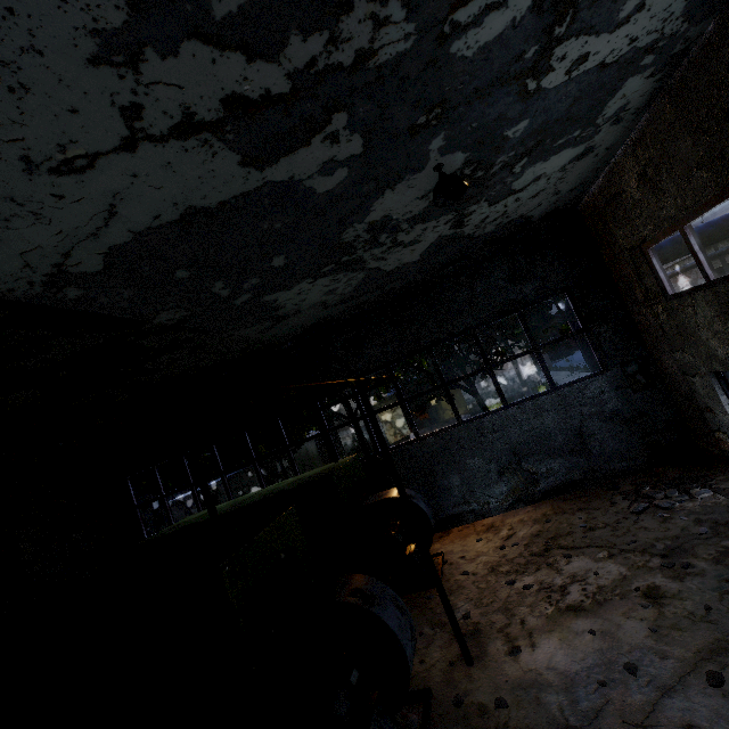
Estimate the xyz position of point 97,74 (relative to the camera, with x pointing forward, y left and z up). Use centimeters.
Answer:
(252, 185, 200)

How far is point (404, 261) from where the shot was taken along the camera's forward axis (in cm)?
855

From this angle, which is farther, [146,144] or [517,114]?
[517,114]

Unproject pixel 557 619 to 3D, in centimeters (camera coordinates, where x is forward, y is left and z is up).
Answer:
(561, -297, -392)

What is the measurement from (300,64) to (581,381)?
9538mm

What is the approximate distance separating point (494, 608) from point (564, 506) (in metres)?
3.84

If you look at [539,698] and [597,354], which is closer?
[539,698]

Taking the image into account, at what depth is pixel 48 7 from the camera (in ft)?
6.90

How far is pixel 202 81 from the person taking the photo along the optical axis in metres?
2.84

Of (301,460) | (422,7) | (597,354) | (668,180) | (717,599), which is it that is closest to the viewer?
(422,7)

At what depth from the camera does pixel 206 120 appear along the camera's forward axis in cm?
316

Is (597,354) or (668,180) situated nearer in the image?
(668,180)

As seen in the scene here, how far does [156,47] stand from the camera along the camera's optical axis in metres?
2.50

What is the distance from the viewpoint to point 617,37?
413 cm

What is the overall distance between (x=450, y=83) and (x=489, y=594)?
7997mm

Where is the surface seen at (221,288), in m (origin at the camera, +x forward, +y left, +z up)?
(6.30, 2.47, 1.31)

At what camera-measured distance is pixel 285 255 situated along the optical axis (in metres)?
6.04

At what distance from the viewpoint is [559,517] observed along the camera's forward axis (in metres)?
8.59

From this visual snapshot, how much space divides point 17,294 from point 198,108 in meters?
3.37

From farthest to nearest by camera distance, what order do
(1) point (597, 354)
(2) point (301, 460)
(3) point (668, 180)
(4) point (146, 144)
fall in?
(2) point (301, 460), (1) point (597, 354), (3) point (668, 180), (4) point (146, 144)

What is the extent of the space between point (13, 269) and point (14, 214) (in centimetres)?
96

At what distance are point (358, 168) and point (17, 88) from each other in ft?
10.4

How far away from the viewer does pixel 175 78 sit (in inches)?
108
